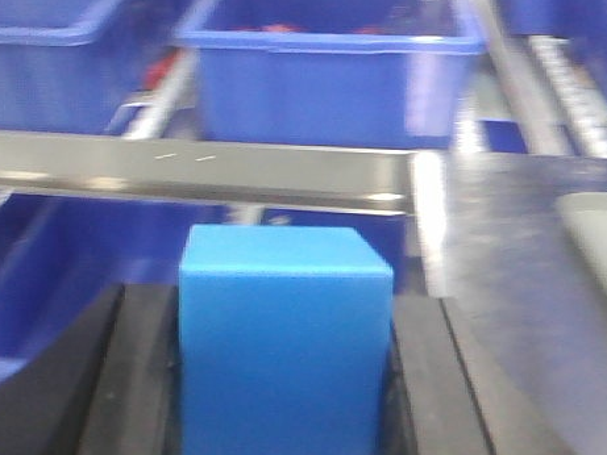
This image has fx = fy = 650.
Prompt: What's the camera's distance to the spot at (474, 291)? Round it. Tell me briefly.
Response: It's about 0.54 m away.

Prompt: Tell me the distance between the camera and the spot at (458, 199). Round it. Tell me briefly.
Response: About 0.70 m.

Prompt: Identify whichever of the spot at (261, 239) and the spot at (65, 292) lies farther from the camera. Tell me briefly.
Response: The spot at (65, 292) sits farther back.

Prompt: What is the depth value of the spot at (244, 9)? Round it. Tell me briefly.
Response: The depth is 1.09 m.

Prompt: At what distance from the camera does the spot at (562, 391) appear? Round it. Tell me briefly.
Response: It's 0.46 m away.

